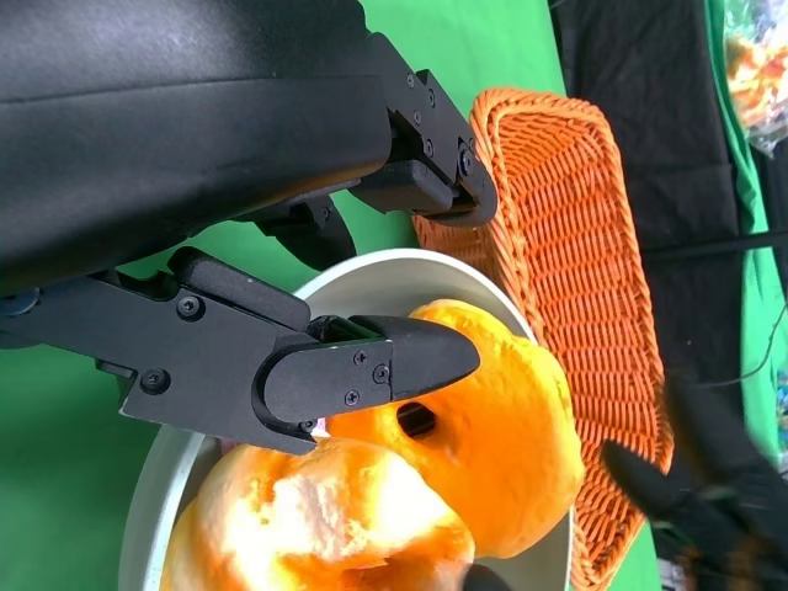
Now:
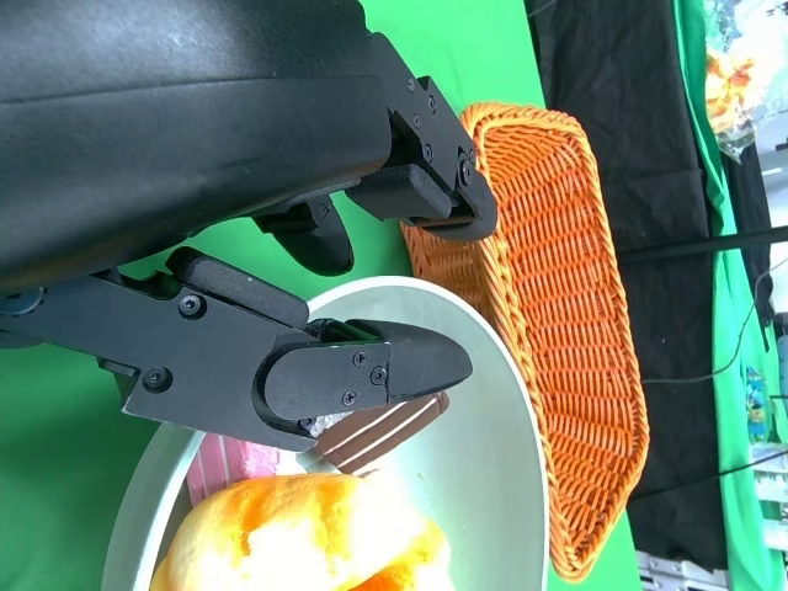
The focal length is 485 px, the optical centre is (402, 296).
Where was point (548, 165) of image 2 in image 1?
[568, 157]
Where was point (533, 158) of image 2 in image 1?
[553, 149]
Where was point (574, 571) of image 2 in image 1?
[591, 586]
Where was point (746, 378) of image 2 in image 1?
[777, 383]
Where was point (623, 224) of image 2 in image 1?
[647, 221]
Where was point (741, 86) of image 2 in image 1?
[775, 77]
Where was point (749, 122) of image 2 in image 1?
[782, 115]
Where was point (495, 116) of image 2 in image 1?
[511, 102]
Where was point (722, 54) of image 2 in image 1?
[754, 44]
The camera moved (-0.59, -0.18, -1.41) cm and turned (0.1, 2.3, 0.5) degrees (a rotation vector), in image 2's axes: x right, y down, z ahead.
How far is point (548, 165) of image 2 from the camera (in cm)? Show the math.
In image 1: (568, 157)
Lens distortion: small
Corrected for the turn = (568, 157) rotated by (-0.1, -2.3, -0.5) degrees = (545, 158)
Parallax in y = 158 - 165 = -7 px, too small to triangulate
Estimated depth ≈ 41.2 cm
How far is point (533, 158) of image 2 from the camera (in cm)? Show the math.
In image 1: (553, 149)
Lens distortion: small
Corrected for the turn = (553, 149) rotated by (-0.1, -2.3, -0.5) degrees = (531, 150)
Parallax in y = 150 - 158 = -8 px, too small to triangulate
Estimated depth ≈ 40.3 cm
